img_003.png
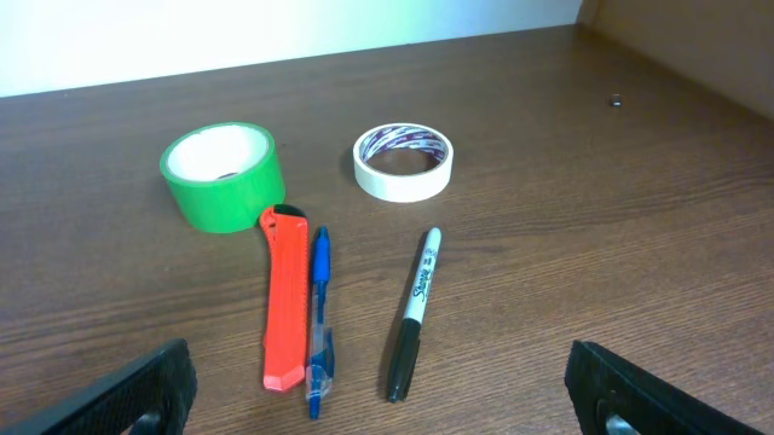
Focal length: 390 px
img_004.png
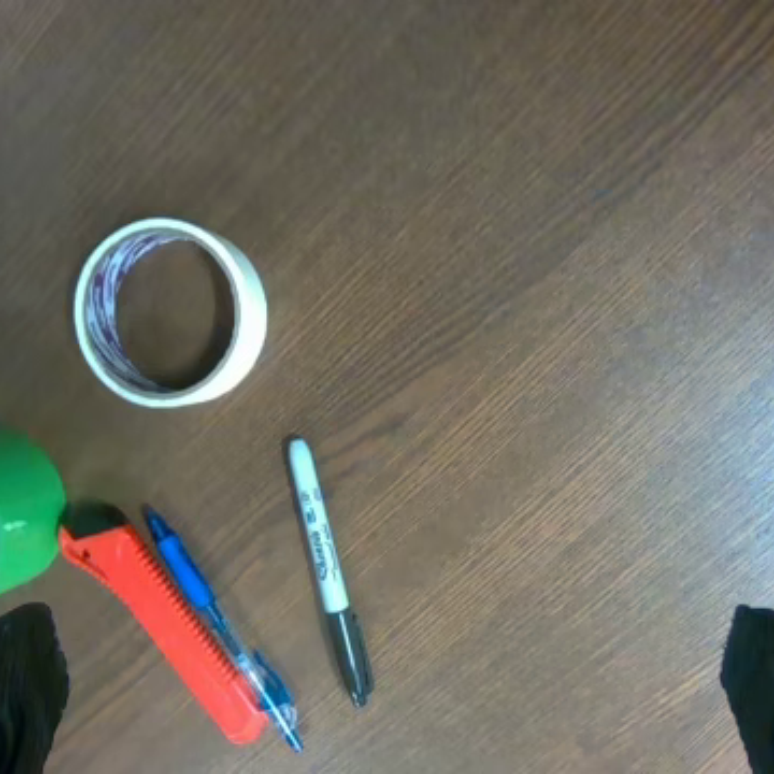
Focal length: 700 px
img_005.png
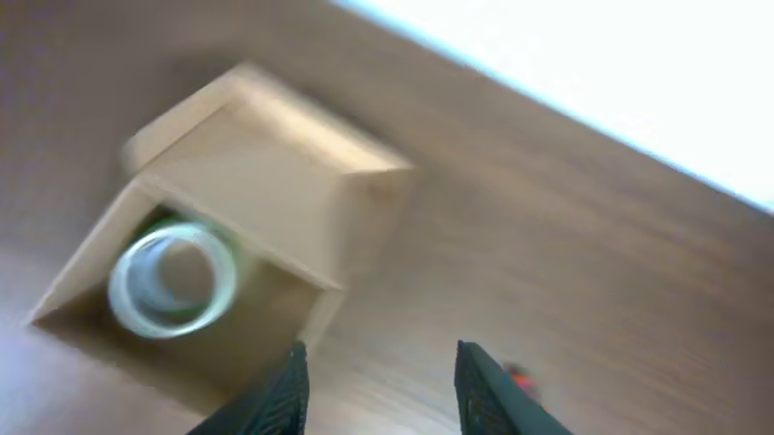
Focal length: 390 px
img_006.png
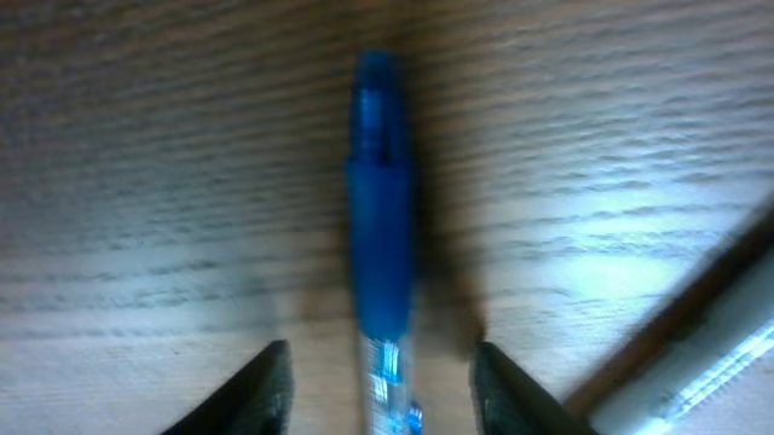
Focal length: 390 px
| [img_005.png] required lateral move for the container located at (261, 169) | left |
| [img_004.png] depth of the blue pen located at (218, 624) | 358 millimetres |
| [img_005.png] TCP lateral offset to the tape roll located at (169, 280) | 214 millimetres to the left |
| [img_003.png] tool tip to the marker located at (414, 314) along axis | 129 millimetres |
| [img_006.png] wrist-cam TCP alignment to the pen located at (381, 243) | 0 millimetres to the left, 36 millimetres up |
